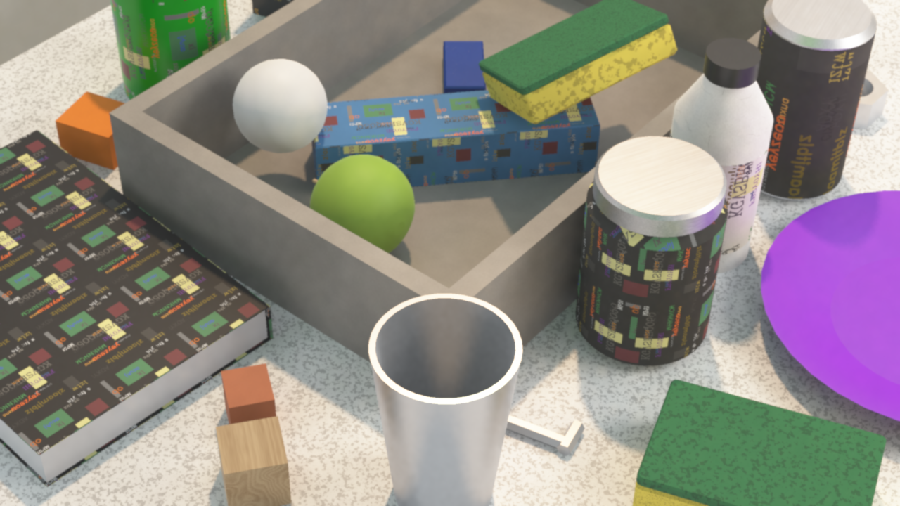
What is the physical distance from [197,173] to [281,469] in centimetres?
19.6

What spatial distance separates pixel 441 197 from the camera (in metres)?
0.973

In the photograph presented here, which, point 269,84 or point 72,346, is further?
point 269,84

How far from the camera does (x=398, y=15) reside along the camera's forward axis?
1.081m

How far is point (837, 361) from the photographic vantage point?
0.862 m

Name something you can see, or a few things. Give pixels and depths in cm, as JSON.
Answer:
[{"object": "jar", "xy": [650, 250], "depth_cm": 80.6}, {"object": "hex key", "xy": [548, 436], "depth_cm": 82.4}]

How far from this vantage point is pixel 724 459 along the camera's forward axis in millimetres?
778

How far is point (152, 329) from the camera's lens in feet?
2.794

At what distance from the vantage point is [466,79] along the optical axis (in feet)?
3.412

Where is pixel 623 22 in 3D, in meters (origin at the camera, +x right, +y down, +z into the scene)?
(0.105, -0.140, 0.950)

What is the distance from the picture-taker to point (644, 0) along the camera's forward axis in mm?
1095

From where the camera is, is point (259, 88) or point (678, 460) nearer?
point (678, 460)

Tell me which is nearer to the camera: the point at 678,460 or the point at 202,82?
the point at 678,460

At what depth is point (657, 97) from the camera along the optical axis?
1.053 metres

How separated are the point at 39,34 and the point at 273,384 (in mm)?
559

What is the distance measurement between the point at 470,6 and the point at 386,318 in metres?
0.440

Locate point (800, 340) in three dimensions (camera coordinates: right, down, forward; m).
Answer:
(0.194, 0.049, 0.865)

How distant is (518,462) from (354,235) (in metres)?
0.149
